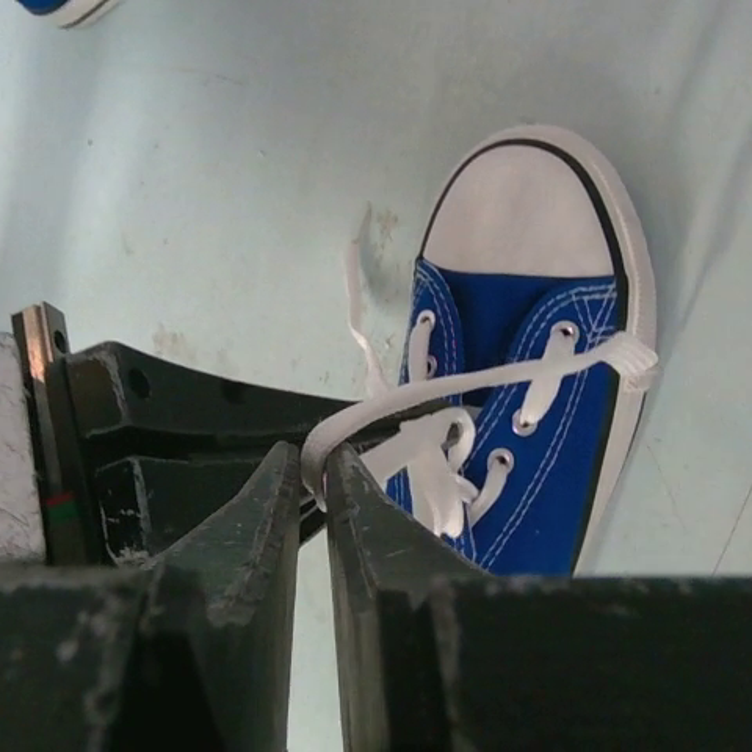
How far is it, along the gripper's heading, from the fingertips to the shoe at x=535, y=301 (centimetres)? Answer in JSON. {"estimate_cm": 8.6}
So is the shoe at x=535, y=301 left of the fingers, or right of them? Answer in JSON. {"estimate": "right"}
